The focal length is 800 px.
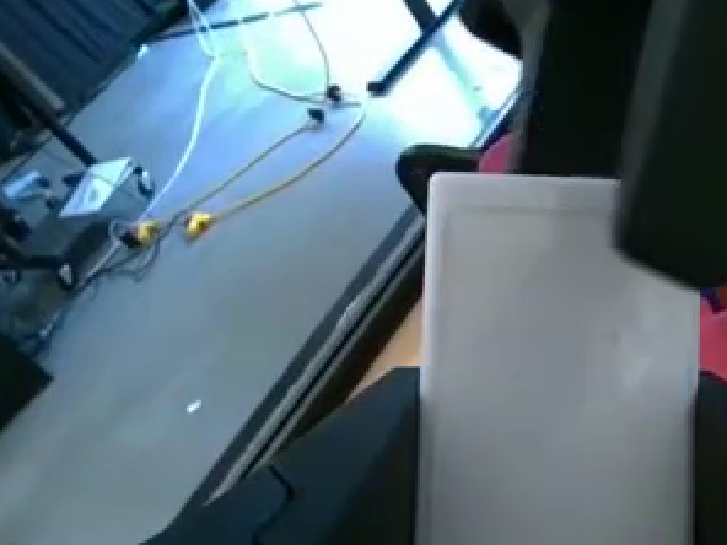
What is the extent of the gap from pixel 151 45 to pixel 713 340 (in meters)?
5.210

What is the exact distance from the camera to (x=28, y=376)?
107.59 inches

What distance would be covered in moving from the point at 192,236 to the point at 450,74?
106.4cm

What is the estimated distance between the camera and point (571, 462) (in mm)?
93

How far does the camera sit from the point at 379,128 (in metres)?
2.677

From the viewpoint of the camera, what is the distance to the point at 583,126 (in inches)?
5.06

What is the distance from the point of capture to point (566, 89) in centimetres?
13.0

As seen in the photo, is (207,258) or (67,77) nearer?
(207,258)

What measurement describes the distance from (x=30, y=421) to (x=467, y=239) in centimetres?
277.5

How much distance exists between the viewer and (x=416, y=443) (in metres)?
0.095

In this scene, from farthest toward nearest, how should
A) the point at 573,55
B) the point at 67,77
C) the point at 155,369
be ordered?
1. the point at 67,77
2. the point at 155,369
3. the point at 573,55

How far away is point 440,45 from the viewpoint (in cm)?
287.7

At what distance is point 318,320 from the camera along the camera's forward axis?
6.936 ft

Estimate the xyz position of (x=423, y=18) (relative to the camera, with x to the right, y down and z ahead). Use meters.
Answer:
(0.238, -0.968, 3.015)

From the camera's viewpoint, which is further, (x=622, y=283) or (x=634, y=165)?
(x=622, y=283)

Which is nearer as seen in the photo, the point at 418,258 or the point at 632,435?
the point at 632,435

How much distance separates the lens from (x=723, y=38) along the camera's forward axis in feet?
0.221

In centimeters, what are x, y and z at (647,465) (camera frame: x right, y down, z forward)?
(3.4, 2.3, 9.2)

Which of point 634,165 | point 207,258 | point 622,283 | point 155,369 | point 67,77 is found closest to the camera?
point 634,165

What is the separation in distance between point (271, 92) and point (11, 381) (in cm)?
155.1

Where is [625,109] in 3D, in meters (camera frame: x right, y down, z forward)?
(0.045, -0.028, 0.131)

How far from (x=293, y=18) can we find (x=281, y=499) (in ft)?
13.572

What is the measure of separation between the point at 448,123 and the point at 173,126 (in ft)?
5.992
